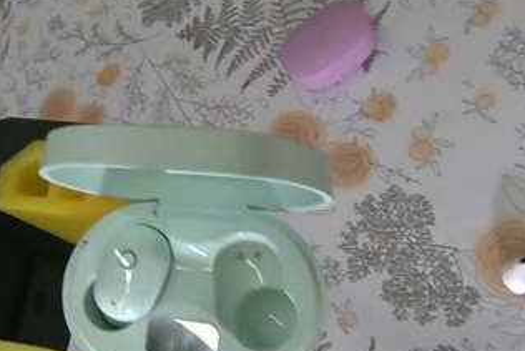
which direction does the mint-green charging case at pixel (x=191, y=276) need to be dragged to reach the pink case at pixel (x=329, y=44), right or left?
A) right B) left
A

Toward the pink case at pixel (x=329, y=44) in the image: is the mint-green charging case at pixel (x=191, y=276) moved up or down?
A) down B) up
B

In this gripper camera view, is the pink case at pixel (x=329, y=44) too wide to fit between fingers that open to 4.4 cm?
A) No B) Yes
B

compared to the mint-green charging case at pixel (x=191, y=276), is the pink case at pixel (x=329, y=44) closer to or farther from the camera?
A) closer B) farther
B

